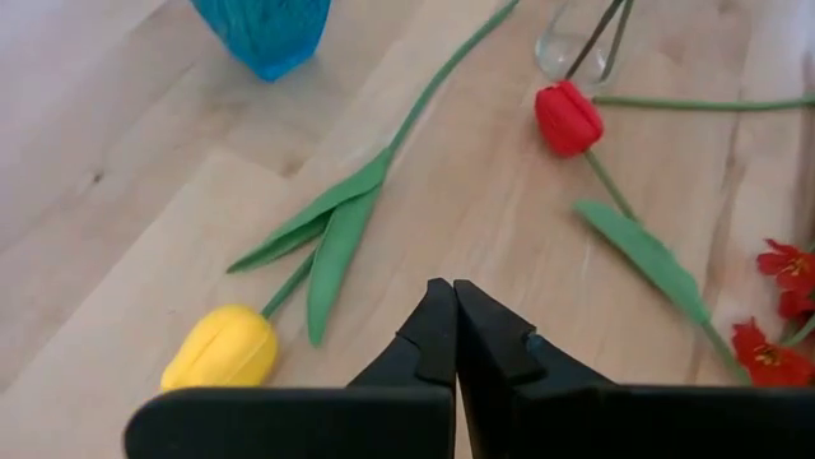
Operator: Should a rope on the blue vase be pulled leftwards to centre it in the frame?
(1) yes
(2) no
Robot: 2
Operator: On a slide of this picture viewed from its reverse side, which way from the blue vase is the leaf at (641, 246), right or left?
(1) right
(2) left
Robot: 2
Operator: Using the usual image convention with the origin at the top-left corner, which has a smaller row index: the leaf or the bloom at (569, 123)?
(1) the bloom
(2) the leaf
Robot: 1
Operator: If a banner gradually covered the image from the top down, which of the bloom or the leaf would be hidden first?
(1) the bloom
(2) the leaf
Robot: 1
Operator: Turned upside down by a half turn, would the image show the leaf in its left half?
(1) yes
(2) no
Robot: 1
